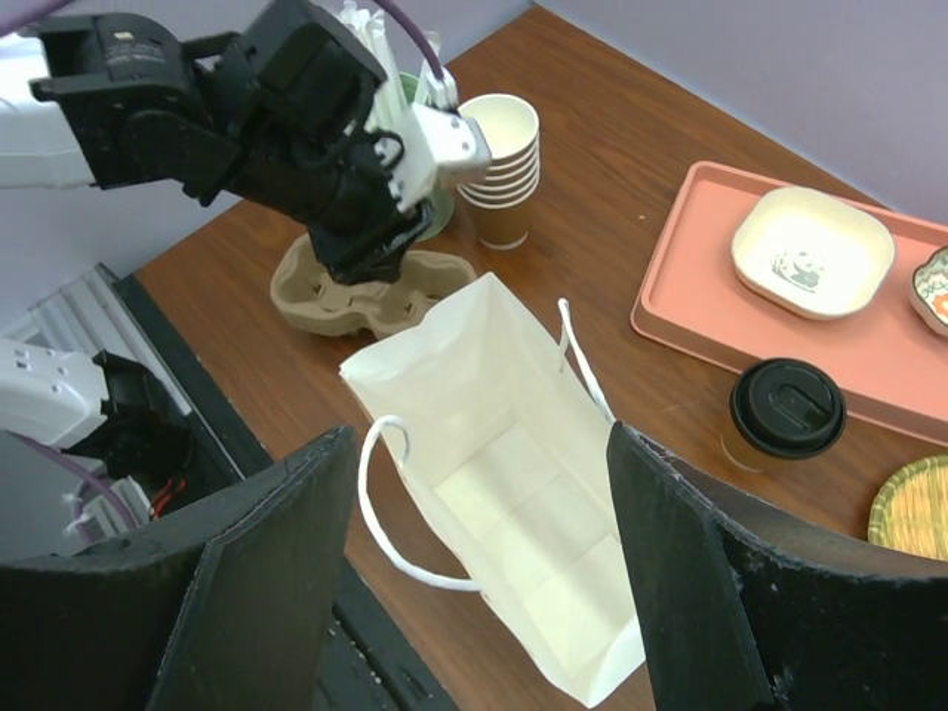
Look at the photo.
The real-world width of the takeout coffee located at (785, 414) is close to 0.091 m.
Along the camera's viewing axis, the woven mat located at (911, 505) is 0.509 m out.
